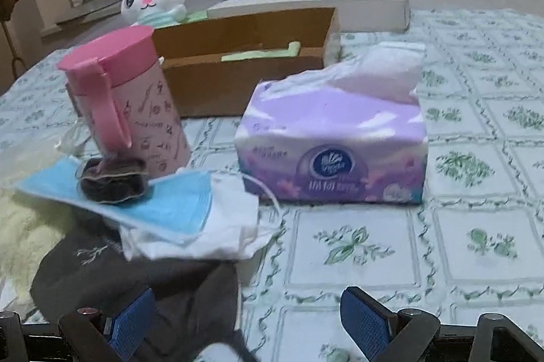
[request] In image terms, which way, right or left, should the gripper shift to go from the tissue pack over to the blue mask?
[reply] left
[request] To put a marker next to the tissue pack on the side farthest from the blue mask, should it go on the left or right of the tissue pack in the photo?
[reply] right
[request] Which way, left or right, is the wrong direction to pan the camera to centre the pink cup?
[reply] right
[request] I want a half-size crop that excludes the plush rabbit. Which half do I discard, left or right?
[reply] left
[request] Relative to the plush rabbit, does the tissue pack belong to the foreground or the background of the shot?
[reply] the foreground
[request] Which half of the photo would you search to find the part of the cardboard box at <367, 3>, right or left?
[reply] right
